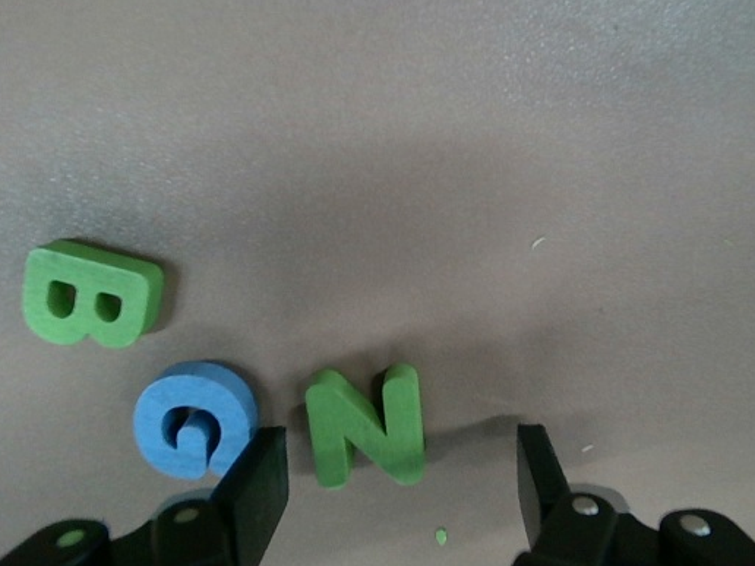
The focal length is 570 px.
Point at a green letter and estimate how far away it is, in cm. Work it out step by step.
Pixel: (344, 423)
Endpoints: (311, 432), (422, 423)
Apparent size = sqrt((422 - 311)^2 + (432 - 423)^2) = 111 px
Real size ≈ 2.9 cm
Depth = focal length * real size / apparent size = 570 * 2.9 / 111 = 14.9 cm
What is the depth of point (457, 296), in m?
0.149
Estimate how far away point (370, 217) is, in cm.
14.5
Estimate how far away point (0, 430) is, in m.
0.159
